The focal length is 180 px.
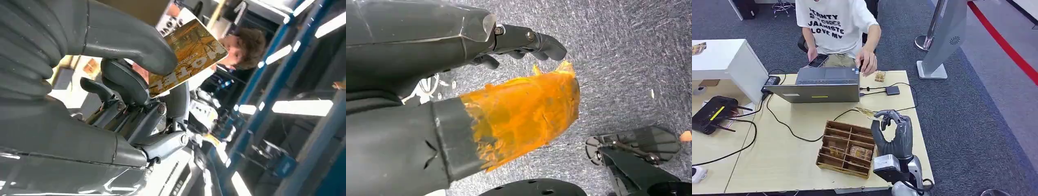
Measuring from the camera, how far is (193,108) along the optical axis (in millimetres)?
2103

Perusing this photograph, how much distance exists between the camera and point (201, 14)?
2513mm

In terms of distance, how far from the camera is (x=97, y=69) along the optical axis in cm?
64.7
